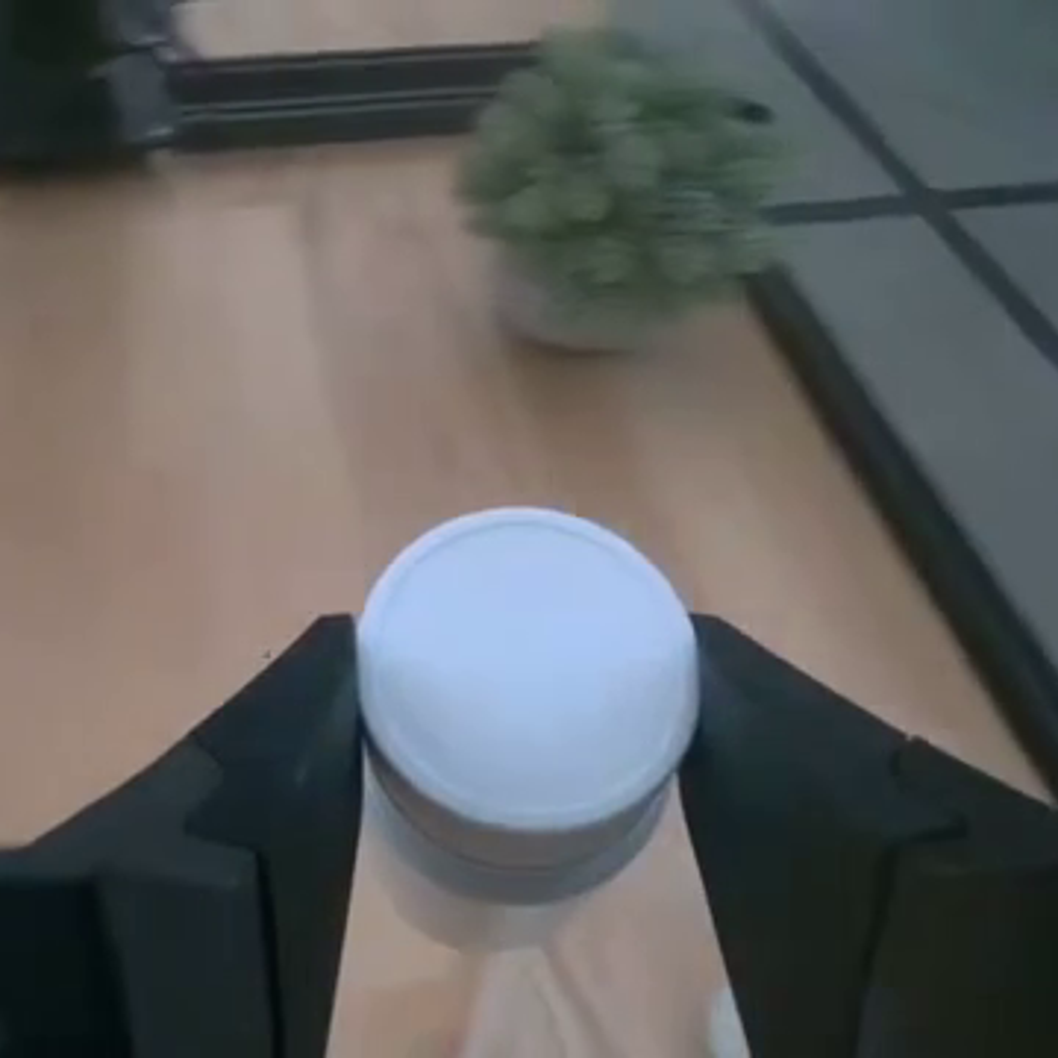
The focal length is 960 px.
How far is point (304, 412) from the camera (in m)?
0.460
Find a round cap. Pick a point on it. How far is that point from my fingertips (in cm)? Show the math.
Where the fingertips would meet: at (499, 694), depth ~ 10.9 cm
Round cap: at (524, 627), depth ~ 9.8 cm
Ahead = object depth - fingertip depth = 9.8 - 10.9 = -1.1 cm
Right of the fingertips ~ 0.2 cm
Down from the fingertips ~ -0.9 cm
Total distance = sqrt(ahead**2 + right**2 + down**2) = sqrt((-1.1)**2 + 0.2**2 + (-0.9)**2) = 1.4 cm
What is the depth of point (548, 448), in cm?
45.6
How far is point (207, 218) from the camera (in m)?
0.548
